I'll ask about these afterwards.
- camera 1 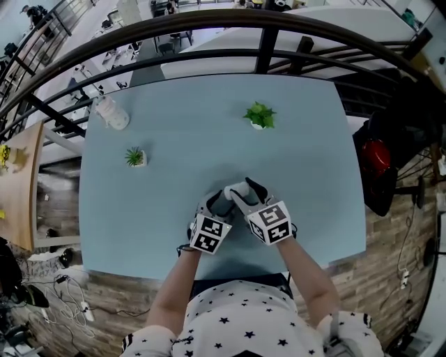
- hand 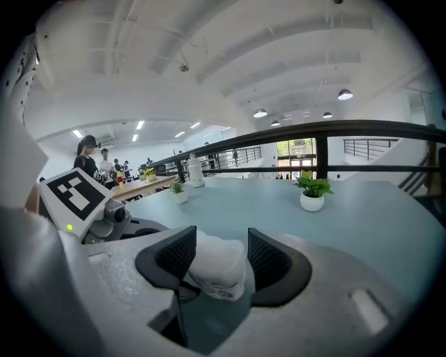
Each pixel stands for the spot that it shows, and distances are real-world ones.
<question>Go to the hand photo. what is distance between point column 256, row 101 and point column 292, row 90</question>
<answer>1.79m</answer>
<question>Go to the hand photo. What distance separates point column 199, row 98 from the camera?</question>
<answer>The depth is 3.41m.</answer>
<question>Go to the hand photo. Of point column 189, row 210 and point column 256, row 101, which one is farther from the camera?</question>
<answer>Looks like point column 256, row 101.</answer>
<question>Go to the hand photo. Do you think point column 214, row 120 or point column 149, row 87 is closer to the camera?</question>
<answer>Point column 149, row 87 is nearer.</answer>
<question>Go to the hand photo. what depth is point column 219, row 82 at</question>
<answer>Depth: 3.34m.</answer>
